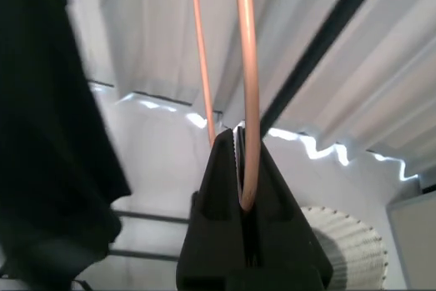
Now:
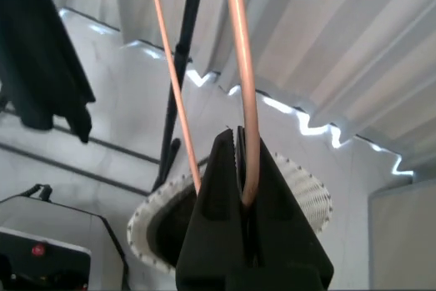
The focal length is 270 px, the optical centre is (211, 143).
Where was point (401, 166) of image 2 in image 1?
[407, 172]
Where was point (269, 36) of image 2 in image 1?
[273, 75]
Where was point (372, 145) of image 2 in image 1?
[375, 155]
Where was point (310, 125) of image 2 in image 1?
[318, 149]
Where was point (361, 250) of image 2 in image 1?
[392, 264]
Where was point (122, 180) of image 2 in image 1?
[152, 249]
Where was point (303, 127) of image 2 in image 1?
[311, 152]
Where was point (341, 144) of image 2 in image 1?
[349, 161]
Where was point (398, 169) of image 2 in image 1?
[406, 175]
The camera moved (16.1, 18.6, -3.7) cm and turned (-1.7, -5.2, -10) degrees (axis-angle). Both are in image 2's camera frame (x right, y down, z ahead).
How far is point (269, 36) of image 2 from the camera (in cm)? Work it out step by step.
In image 1: (273, 75)
Lens distortion: small
With the camera's turn undone = (273, 75) rotated by (1.7, 5.2, 10) degrees = (312, 79)
Parallax in x = 312 - 269 = 43 px
Pixels from centre = 312 - 211 = 101 px
Depth = (focal length × move right - pixels from centre × move ahead) / parallax = (270 × 16.1 - 101 × (-3.7)) / 43 = (4347 - (-373.7)) / 43 = 4720.7 / 43 = 109.8 cm
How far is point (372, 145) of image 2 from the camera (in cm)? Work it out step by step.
In image 1: (375, 155)
Lens distortion: small
With the camera's turn undone = (375, 155) rotated by (1.7, 5.2, 10) degrees = (406, 180)
Parallax in y = 180 - 145 = 35 px
Pixels from centre = 180 - 143 = 37 px
Depth = (focal length × move down - pixels from centre × move ahead) / parallax = (270 × 18.6 - 37 × (-3.7)) / 35 = (5022 - (-136.9)) / 35 = 5158.9 / 35 = 147.4 cm
